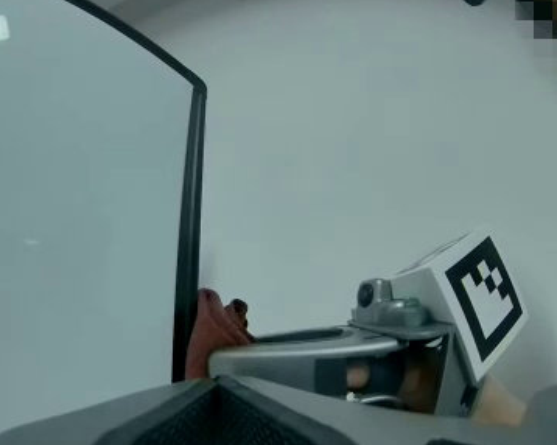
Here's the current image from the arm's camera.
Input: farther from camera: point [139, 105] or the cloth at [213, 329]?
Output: Point [139, 105].
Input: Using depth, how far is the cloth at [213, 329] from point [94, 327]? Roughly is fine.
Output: Close to 7cm.
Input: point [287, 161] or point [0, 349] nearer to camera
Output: Point [0, 349] is closer.
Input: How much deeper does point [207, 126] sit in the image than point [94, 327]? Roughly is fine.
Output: The gap is 47cm.
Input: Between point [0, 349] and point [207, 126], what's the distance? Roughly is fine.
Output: Roughly 60cm in a straight line.
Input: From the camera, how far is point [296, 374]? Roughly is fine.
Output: It's about 11cm away.
